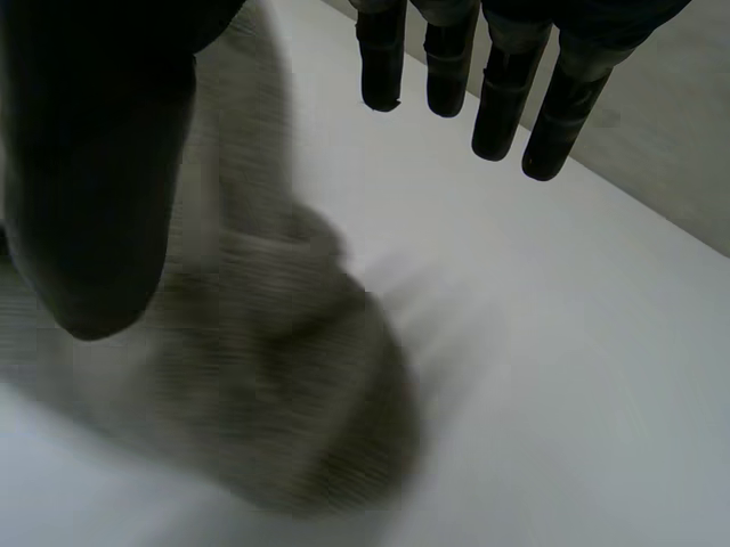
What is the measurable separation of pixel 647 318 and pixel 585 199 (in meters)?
0.22

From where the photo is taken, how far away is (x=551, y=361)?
0.30m

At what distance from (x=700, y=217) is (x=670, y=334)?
33.2 cm

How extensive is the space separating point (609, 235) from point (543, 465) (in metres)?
0.36

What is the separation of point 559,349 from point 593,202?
33.5 cm

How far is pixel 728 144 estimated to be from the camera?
568 millimetres

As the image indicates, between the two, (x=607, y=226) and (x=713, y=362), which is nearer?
(x=713, y=362)

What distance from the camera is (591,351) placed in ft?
1.06

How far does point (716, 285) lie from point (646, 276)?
13.7cm

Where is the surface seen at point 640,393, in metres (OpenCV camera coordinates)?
(0.194, 0.086, 0.310)

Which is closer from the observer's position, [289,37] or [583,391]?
[583,391]

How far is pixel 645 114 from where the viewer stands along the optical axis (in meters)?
0.61

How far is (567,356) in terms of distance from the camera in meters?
0.31

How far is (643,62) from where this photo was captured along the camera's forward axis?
0.59 m

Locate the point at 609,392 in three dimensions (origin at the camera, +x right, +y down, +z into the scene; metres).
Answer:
(0.167, 0.083, 0.299)

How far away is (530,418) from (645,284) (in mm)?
263

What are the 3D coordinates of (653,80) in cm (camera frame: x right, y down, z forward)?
(38.8, -25.2, 59.2)

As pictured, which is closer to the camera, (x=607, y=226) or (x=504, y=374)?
(x=504, y=374)

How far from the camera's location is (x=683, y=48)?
0.56 m

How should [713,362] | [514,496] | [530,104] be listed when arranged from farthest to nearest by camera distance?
[530,104] → [713,362] → [514,496]

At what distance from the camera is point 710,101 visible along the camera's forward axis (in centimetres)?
56.5

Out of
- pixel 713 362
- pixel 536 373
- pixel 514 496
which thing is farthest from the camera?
pixel 713 362

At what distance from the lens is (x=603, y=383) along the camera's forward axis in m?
0.30
